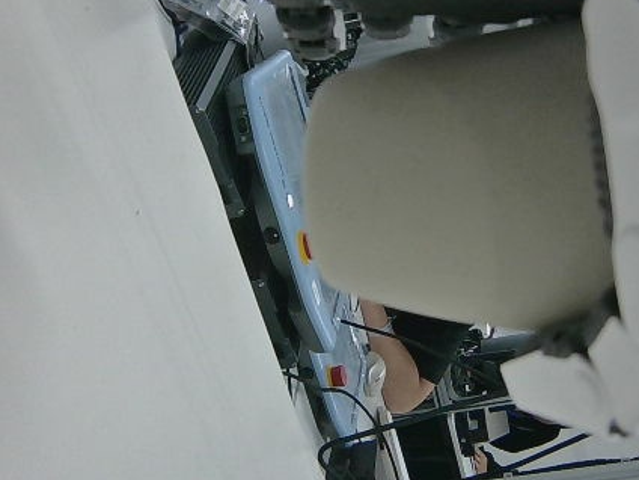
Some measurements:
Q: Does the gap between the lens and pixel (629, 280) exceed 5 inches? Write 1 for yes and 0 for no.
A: 0
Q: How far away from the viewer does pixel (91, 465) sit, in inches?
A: It's about 13.8 inches away.
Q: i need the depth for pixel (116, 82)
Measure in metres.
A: I'd estimate 0.429 metres.
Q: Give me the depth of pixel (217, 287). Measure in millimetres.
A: Looks like 525 millimetres.
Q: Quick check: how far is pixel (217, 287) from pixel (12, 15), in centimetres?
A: It's about 24.3 centimetres.
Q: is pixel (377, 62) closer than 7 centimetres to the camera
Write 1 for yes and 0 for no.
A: 0
